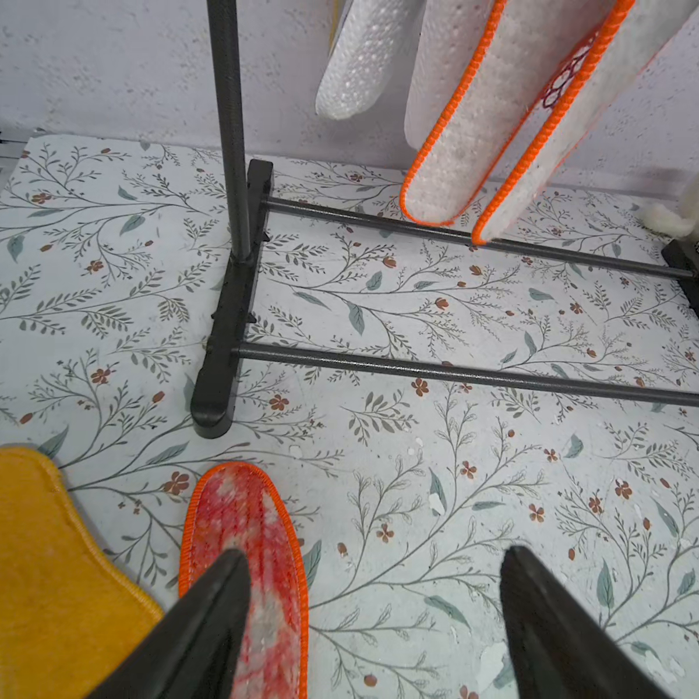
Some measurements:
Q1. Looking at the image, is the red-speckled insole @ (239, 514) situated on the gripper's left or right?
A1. left

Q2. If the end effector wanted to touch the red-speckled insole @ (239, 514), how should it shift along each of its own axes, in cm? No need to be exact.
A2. left by 10 cm, down by 13 cm, forward by 13 cm

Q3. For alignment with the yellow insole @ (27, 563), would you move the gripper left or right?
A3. left

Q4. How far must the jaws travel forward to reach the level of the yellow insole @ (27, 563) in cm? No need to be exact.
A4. about 9 cm

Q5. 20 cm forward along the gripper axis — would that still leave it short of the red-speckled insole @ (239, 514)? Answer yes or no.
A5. no

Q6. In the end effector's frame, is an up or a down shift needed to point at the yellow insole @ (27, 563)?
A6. down

